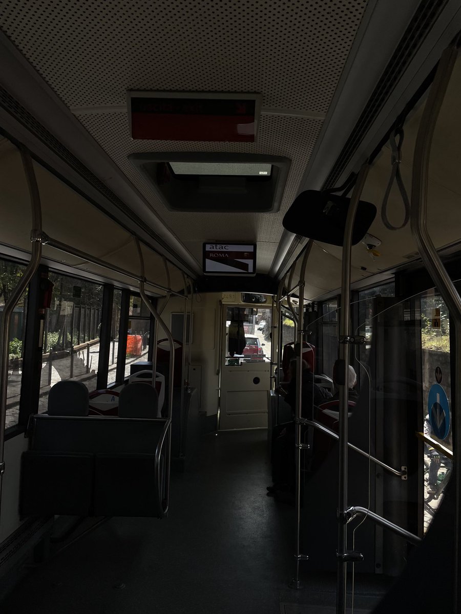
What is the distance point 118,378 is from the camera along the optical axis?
653 cm

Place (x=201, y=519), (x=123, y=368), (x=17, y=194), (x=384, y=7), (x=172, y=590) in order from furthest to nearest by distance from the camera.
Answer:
(x=123, y=368)
(x=201, y=519)
(x=172, y=590)
(x=17, y=194)
(x=384, y=7)

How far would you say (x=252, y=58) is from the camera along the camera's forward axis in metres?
1.25

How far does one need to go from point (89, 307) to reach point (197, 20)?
4.49 meters

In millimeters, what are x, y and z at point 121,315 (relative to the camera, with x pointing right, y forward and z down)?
(-1693, 6535, 131)

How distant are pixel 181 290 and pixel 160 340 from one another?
36.9 inches

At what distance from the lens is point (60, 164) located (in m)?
1.99

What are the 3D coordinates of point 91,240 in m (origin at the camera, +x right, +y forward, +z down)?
(-1.06, 3.22, -0.51)

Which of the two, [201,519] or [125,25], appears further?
[201,519]

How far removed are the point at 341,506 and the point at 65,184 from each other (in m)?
2.02

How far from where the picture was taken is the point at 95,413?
457 centimetres

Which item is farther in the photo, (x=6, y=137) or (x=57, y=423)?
(x=57, y=423)

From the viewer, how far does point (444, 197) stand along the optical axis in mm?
1906

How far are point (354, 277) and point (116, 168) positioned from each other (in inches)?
102

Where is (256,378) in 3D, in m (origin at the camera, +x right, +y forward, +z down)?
(0.49, 7.77, 1.32)

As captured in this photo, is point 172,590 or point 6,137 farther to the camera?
point 172,590

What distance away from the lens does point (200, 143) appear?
186cm

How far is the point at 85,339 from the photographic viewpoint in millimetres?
5094

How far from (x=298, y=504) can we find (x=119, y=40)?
9.78ft

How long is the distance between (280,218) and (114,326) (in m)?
3.67

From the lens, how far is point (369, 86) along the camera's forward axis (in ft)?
4.39

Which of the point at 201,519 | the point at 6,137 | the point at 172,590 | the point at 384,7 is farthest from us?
the point at 201,519

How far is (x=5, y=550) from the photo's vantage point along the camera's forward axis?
9.91 feet
